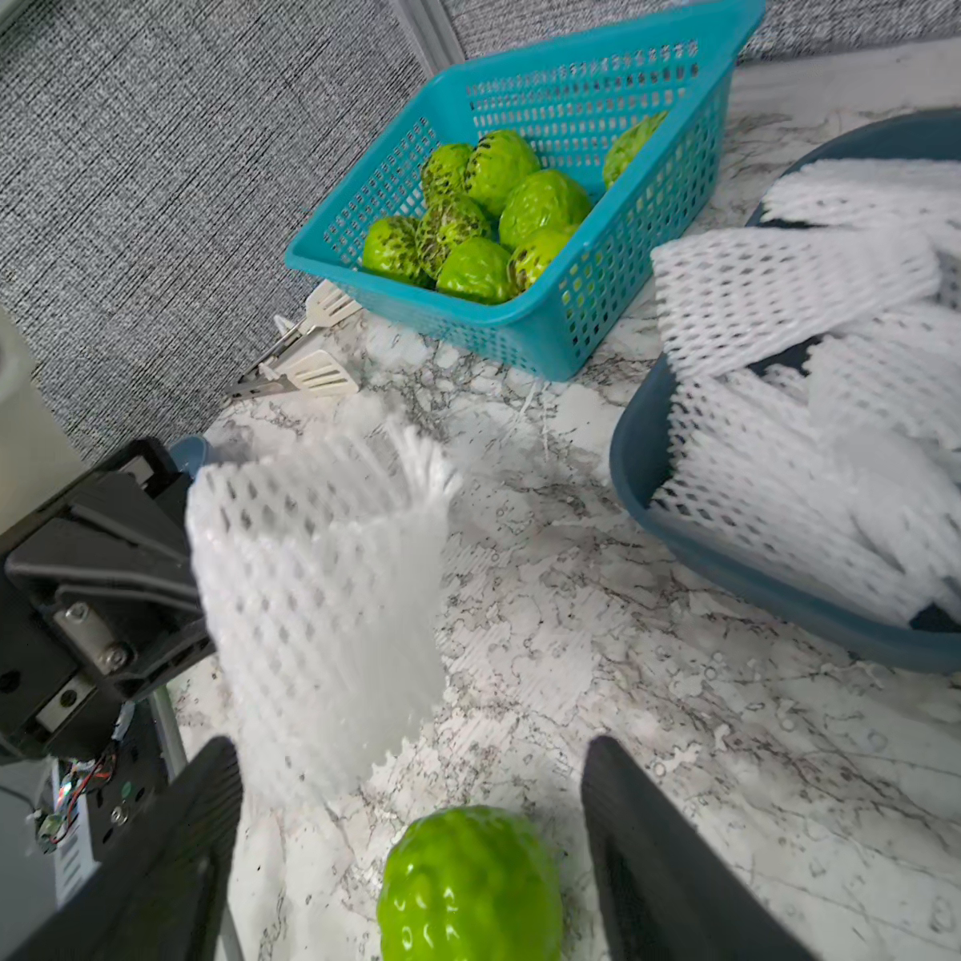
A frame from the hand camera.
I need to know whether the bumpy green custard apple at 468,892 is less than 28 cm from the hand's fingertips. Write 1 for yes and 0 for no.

1

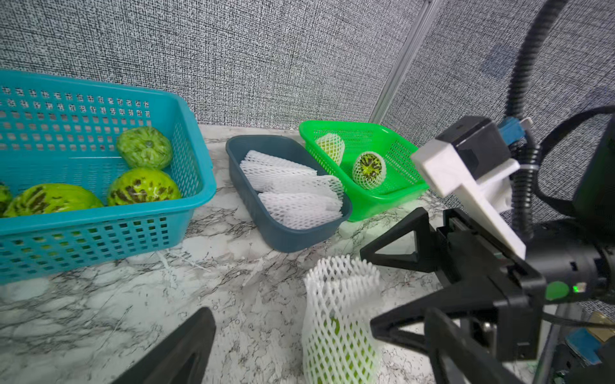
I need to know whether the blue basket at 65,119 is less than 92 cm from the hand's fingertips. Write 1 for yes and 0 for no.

1

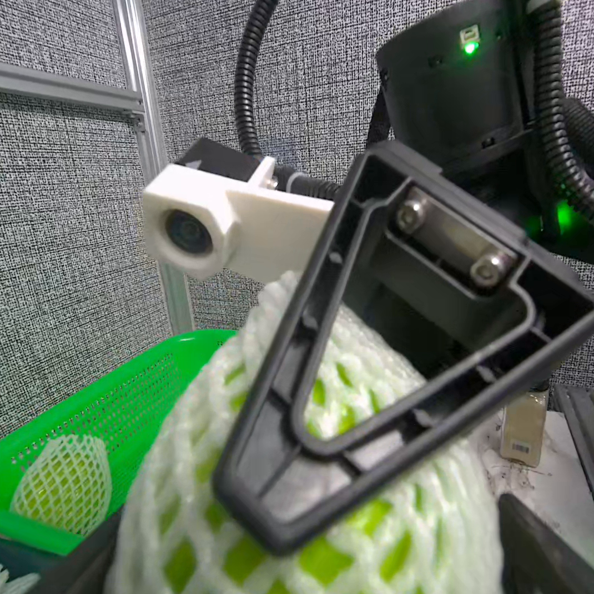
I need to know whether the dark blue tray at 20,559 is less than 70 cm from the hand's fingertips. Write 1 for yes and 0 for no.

1

